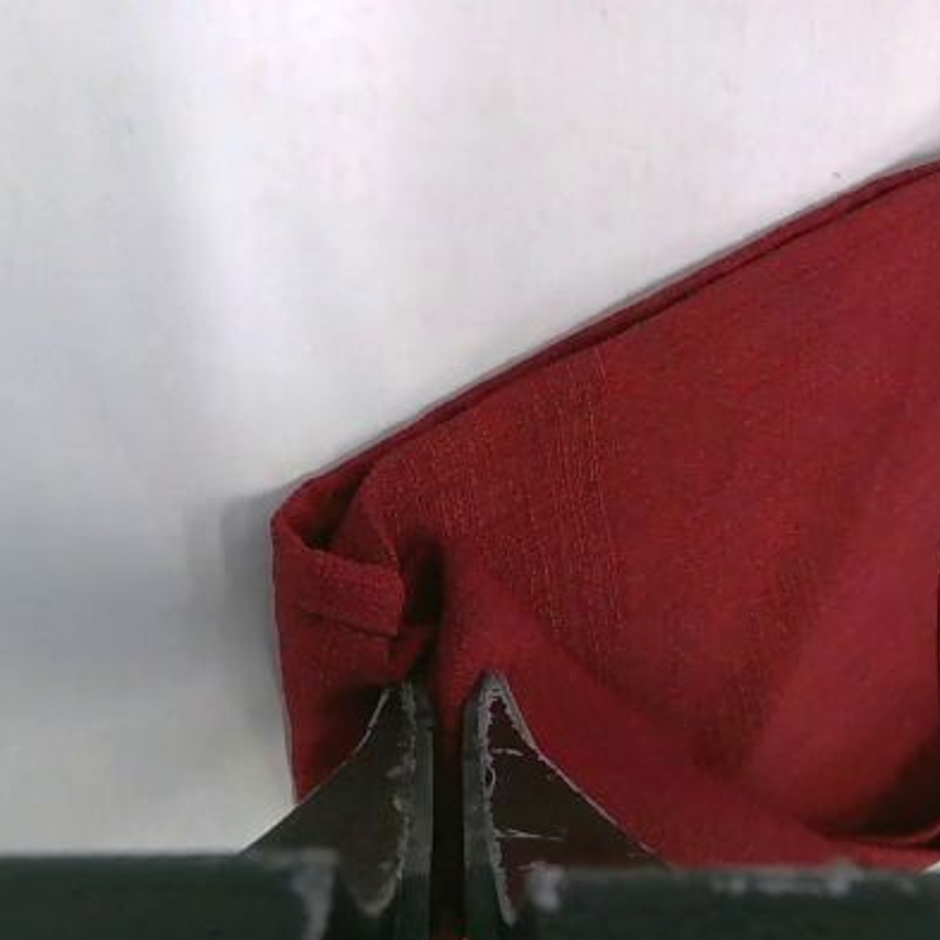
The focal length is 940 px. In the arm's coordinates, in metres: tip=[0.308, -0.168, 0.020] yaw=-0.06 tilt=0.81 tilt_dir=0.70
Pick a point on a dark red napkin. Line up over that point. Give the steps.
Dark red napkin: pixel (718, 529)
Spot straight below the gripper: (411, 664)
Offset right in the image ≈ 0.075 m
Offset up in the image ≈ 0.009 m
Image right, in the arm's axes = (cos(yaw), sin(yaw)) = (cos(-0.06), sin(-0.06)) = (0.998, -0.060)
Image up, in the arm's axes = (-sin(yaw), cos(yaw)) = (0.060, 0.998)
Move = offset right × image right + offset up × image up = 0.075 × (0.998, -0.060) + 0.009 × (0.060, 0.998) = (0.075, 0.004) m
New position = tip + move = (0.308, -0.168) + (0.075, 0.004) = (0.383, -0.164) m
Distance to move = √(0.075² + 0.004²) = 0.075 m
Lined up to begin with (within 0.02 m)? 0.075 ≥ 0.02, so no
